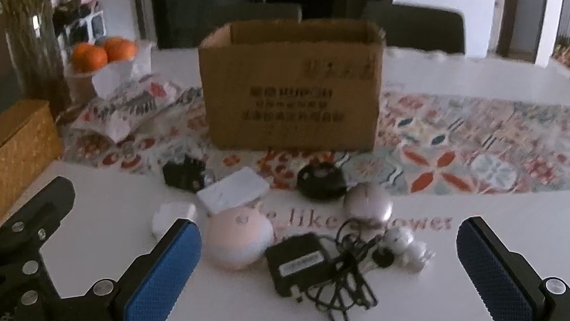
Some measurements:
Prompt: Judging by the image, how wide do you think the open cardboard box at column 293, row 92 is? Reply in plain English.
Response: It's about 0.227m across.

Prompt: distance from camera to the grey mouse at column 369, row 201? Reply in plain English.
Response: Roughly 0.311m from the viewpoint.

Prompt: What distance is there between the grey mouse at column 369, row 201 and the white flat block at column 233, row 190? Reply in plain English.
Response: ~0.152m

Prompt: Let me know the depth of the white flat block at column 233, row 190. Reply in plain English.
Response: I'd estimate 0.338m.

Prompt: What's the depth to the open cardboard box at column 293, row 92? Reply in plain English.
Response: Its depth is about 0.377m.

